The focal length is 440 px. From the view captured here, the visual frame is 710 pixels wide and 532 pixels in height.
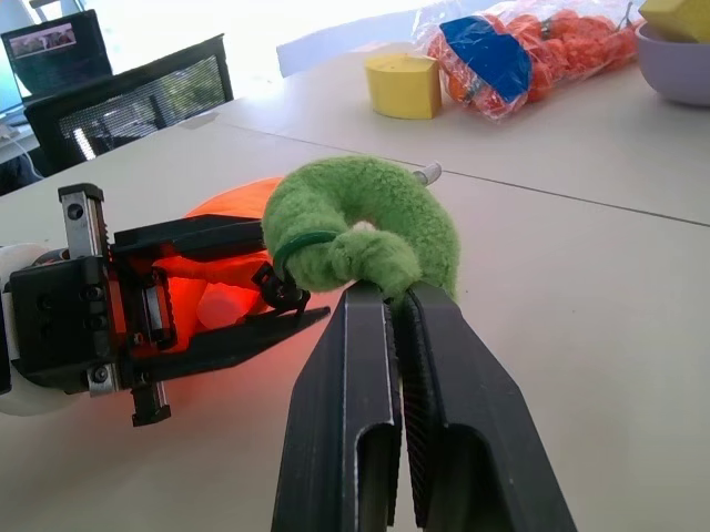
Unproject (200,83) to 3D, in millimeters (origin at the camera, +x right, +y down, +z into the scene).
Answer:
(-350, -426, 1021)

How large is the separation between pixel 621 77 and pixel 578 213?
256 millimetres

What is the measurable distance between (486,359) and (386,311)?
0.018 meters

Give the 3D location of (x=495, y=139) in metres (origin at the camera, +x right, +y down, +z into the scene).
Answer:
(0.127, -0.110, 0.382)

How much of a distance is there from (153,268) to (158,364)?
4.1cm

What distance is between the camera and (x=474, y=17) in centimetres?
44.1

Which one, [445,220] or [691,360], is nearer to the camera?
[445,220]

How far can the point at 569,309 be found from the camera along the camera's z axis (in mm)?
206

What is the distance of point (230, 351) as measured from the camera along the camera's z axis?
162mm

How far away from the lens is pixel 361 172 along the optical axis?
0.120 meters

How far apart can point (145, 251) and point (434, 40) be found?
393 mm

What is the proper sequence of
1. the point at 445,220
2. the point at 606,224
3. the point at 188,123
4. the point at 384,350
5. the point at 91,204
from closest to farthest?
1. the point at 384,350
2. the point at 445,220
3. the point at 91,204
4. the point at 606,224
5. the point at 188,123

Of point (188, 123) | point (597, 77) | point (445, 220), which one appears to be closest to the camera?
point (445, 220)

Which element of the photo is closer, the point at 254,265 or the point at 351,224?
the point at 351,224

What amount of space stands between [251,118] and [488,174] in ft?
1.341

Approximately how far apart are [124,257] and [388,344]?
0.454 feet

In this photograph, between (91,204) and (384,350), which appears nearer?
(384,350)

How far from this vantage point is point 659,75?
328mm

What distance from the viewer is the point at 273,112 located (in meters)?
0.623

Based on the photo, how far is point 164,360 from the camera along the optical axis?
0.164m

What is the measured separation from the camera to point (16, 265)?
159 millimetres

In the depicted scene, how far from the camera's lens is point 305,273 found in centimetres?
10.6

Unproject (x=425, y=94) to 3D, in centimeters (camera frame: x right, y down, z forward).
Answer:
(7.8, -17.7, 45.2)
